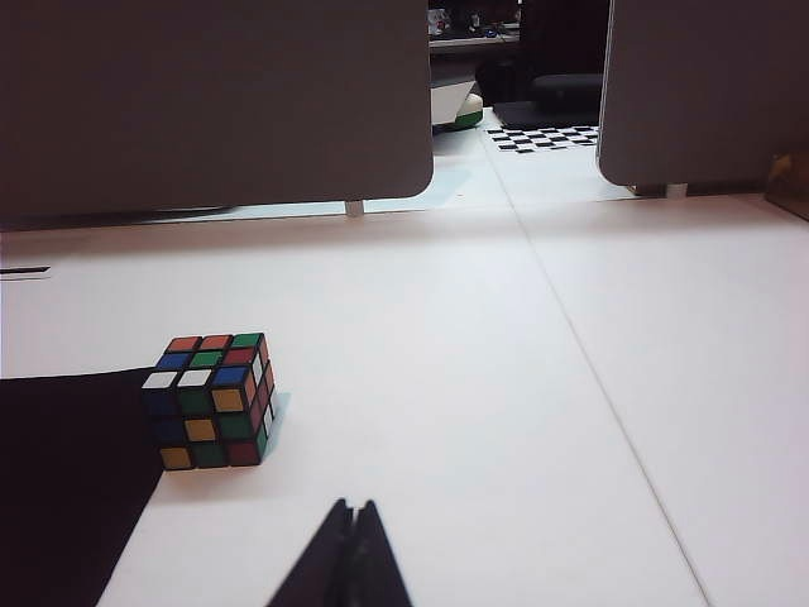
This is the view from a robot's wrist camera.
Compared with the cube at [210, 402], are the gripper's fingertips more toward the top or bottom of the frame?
The gripper's fingertips are nearer the bottom of the frame than the cube at [210, 402].

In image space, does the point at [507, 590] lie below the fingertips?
Yes.

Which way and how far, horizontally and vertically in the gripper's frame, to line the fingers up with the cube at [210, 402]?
The gripper should go 10.5 centimeters left and 13.0 centimeters down.

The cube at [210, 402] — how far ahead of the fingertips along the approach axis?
17.6 centimeters more.

